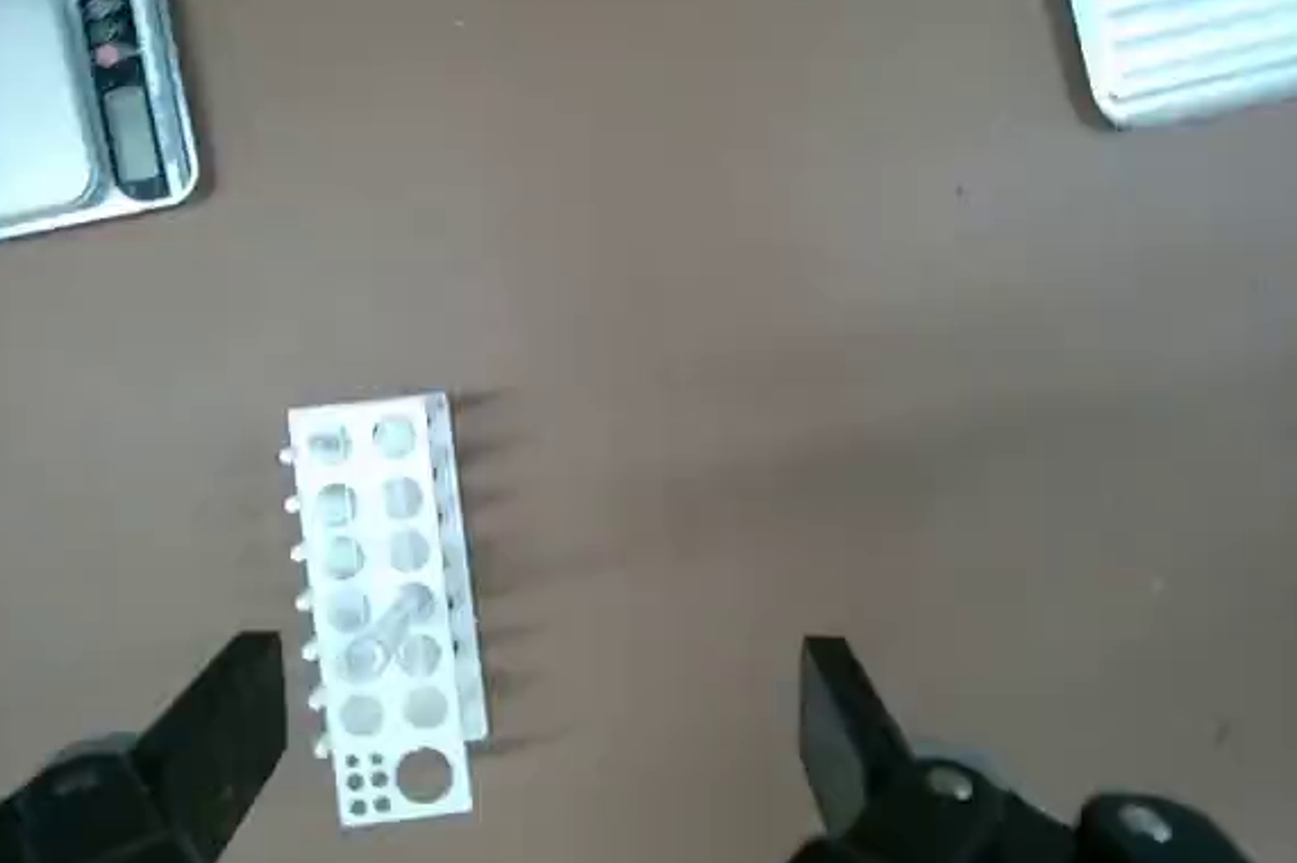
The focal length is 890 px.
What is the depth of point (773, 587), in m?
0.567
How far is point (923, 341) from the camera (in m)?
0.568
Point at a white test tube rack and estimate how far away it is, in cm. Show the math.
Location: (382, 600)
Opposite edges: (363, 404), (414, 819)
Size in pixels = sqrt((414 - 363)**2 + (819 - 404)**2) = 418 px
True size ~ 22.5 cm
Depth = focal length * true size / size in pixels = 890 * 22.5 / 418 = 47.9 cm
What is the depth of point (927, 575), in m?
0.570
